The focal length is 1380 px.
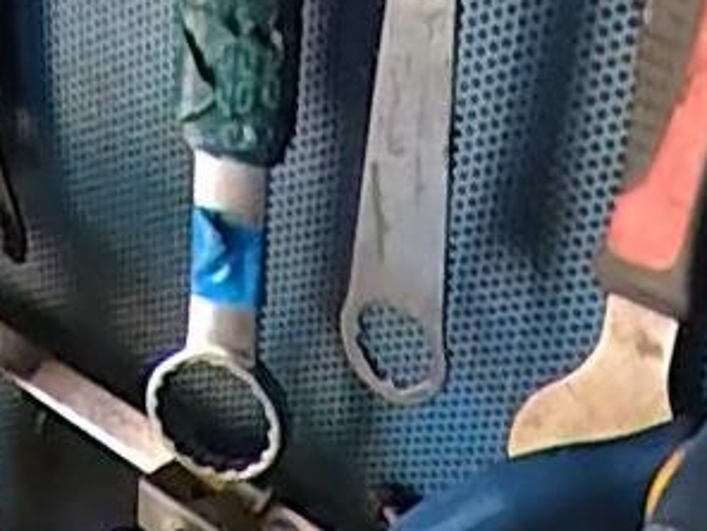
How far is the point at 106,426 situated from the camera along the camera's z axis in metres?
0.543

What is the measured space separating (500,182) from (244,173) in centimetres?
8.3

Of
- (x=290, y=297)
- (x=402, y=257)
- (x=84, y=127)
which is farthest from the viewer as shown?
(x=84, y=127)

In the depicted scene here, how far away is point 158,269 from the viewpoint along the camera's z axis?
577 millimetres

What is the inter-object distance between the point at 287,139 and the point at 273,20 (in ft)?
0.135

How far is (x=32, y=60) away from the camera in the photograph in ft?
1.734

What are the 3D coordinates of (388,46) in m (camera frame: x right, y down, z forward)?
(0.010, -0.060, 0.381)

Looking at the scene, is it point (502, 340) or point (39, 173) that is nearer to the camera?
point (502, 340)

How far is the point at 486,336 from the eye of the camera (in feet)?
1.431

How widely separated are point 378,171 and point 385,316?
0.155 ft

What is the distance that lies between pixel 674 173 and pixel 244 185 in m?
0.147

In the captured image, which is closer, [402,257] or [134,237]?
[402,257]

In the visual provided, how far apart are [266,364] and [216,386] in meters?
0.055

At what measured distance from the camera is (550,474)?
0.339 m

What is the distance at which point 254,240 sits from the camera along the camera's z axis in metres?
0.453

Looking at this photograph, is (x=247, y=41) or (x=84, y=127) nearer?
(x=247, y=41)

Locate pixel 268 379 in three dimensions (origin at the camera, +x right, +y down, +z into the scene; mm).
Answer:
(-30, 40, 491)

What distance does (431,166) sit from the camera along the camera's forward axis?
388 mm

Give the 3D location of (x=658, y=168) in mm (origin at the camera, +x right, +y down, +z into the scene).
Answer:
(80, -25, 360)

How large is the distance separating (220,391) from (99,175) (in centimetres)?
10.2

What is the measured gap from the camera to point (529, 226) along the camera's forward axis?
0.416 meters

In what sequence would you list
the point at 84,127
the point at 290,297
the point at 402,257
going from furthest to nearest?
the point at 84,127
the point at 290,297
the point at 402,257

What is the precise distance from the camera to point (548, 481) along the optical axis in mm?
339
